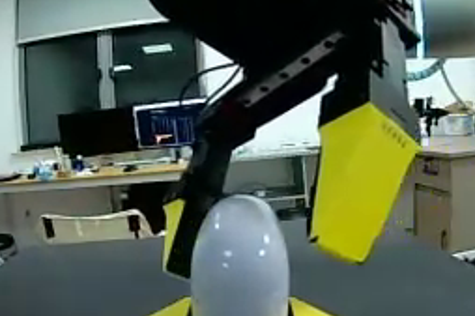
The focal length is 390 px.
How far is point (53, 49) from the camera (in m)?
2.989
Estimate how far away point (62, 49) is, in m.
2.995
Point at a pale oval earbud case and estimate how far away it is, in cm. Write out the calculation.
Pixel: (240, 257)
Opposite edges: (191, 290), (288, 296)
Apparent span = √((288 - 191)² + (296 - 290)²) = 97 px
Real span ≈ 2.5 cm
Distance = focal length · real span / apparent span = 390 · 2.5 / 97 = 10.1 cm
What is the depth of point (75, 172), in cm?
228.0
